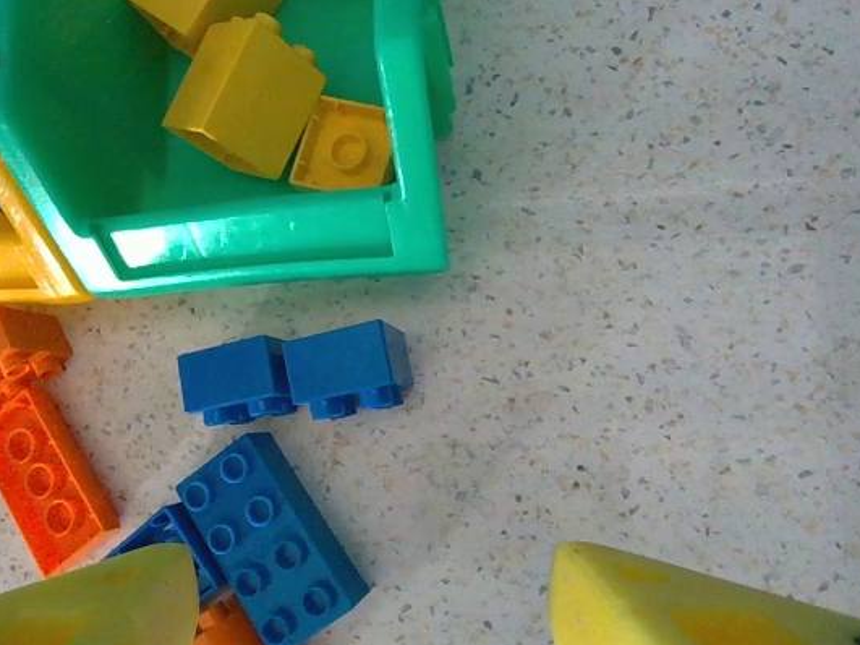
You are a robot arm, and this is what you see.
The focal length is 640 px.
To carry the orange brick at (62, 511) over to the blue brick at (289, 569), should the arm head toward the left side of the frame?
no
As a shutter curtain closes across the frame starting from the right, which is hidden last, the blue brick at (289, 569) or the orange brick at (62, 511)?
the orange brick
